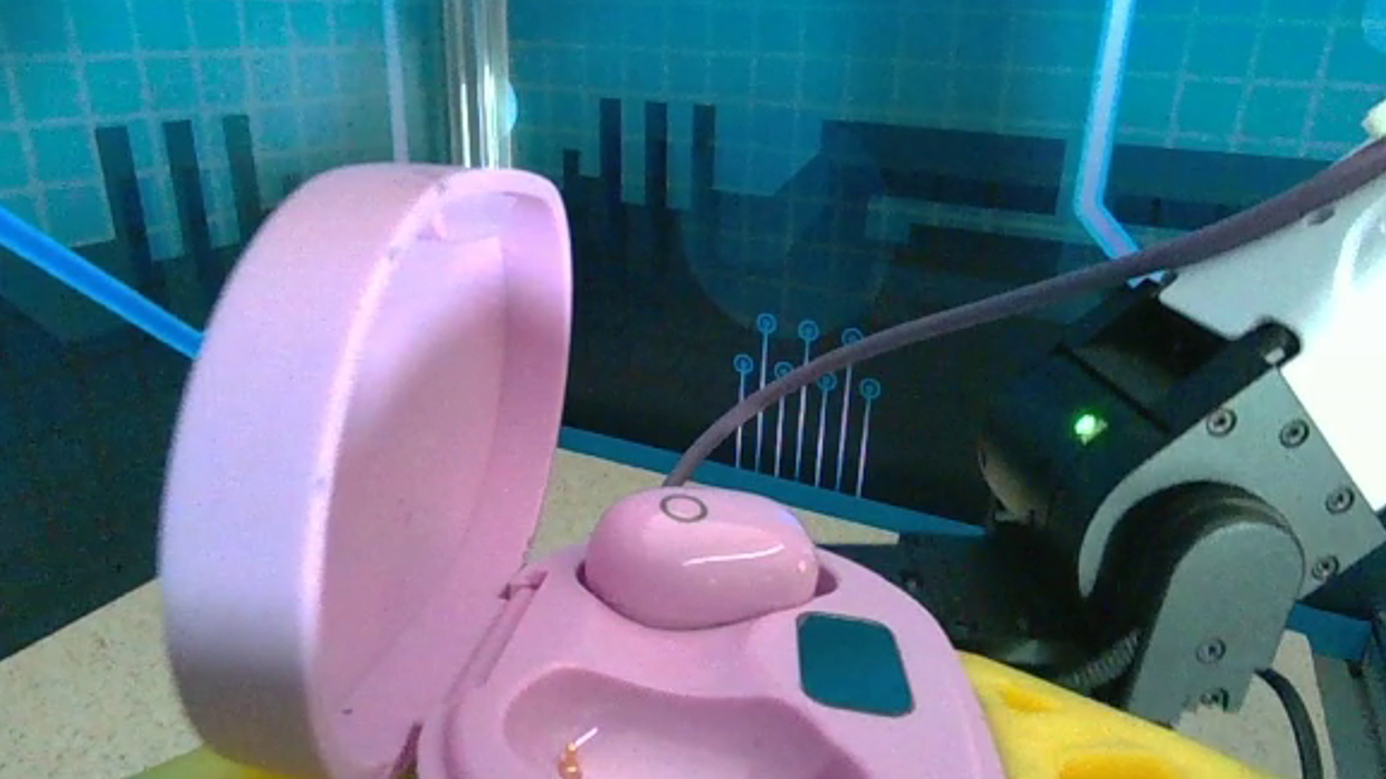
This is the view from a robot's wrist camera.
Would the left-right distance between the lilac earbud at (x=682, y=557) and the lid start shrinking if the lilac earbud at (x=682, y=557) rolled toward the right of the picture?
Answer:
no
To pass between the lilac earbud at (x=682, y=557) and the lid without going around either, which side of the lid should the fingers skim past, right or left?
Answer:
right
